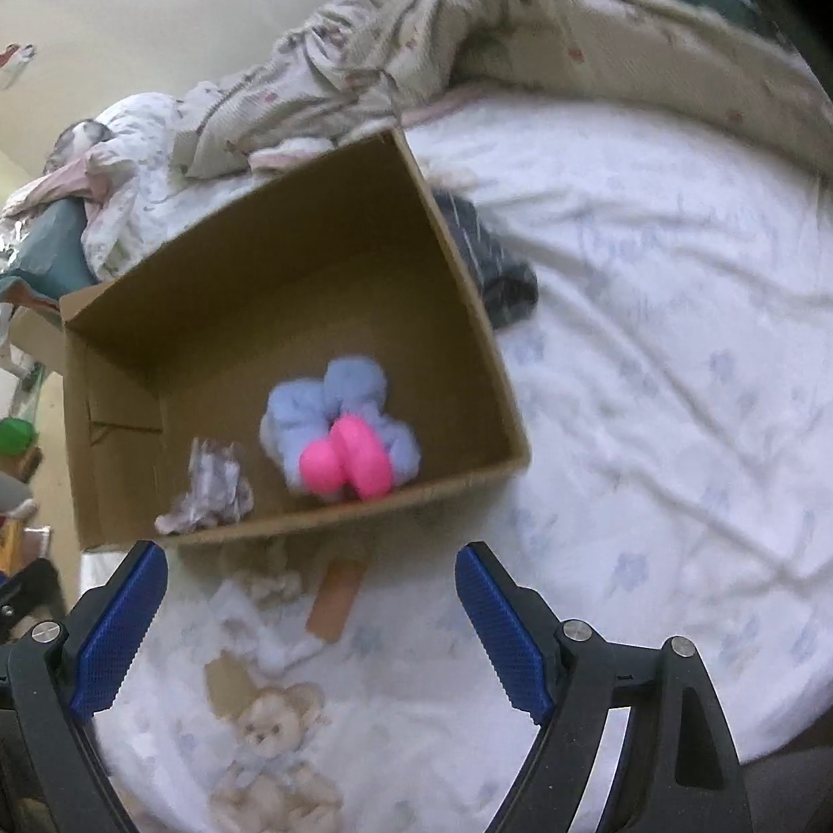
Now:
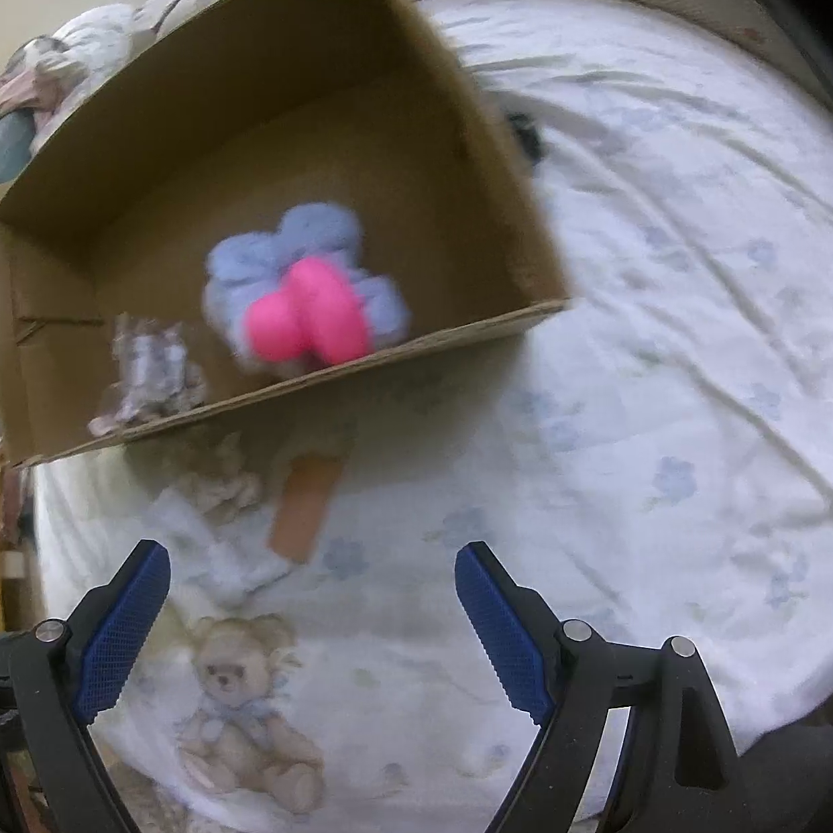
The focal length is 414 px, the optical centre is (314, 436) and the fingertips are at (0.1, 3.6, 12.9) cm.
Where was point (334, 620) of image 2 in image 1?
[357, 687]
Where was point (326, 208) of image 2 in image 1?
[361, 362]
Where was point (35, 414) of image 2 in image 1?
[104, 510]
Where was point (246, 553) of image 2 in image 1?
[288, 634]
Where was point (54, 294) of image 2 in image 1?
[123, 403]
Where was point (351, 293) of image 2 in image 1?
[379, 440]
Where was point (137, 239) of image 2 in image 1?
[197, 362]
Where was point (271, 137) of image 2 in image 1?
[315, 286]
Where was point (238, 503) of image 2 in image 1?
[283, 594]
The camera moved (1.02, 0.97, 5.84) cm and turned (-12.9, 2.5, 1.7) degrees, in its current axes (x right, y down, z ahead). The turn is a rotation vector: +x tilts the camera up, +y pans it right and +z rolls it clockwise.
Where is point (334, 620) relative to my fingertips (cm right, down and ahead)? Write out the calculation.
Same point in image 1: (357, 687)
Lens distortion: too large to triangulate
Depth ≈ 18.6 cm
Right of the camera ≈ 1.0 cm
Down from the camera ≈ 8.9 cm
Offset = (right, down, depth) - fingertips = (1.0, 8.9, 18.6) - (0.1, 3.6, 12.9) = (0.9, 5.3, 5.7) cm
Between the fingers? no
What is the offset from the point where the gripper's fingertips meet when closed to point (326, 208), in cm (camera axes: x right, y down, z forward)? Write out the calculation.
Same point in image 1: (361, 362)
Lens distortion: too large to triangulate
Depth ≈ 17.8 cm
Right of the camera ≈ 0.6 cm
Down from the camera ≈ -11.0 cm
Offset = (right, down, depth) - fingertips = (0.6, -11.0, 17.8) - (0.1, 3.6, 12.9) = (0.5, -14.6, 4.9) cm
Between the fingers? no
